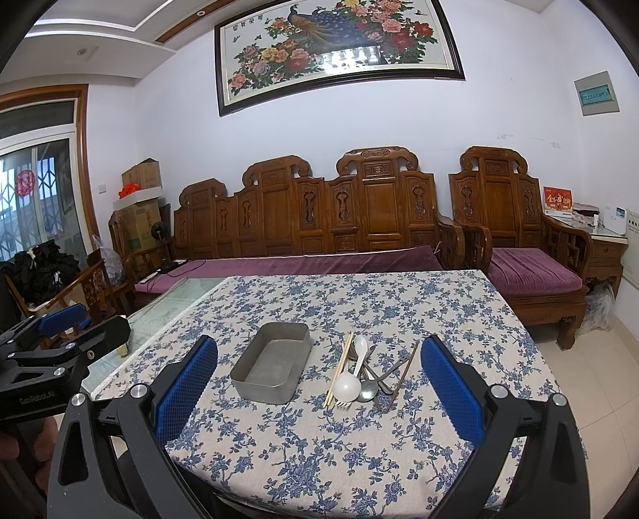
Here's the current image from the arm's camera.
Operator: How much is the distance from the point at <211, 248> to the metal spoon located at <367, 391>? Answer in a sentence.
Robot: I'd say 1.8 m.
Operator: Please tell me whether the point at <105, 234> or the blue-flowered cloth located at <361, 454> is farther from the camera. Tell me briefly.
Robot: the point at <105, 234>
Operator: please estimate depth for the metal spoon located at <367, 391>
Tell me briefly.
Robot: Around 0.4 m.
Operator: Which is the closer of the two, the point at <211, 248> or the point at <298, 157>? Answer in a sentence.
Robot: The point at <298, 157> is the nearer one.
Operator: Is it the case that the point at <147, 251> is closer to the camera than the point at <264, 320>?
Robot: no
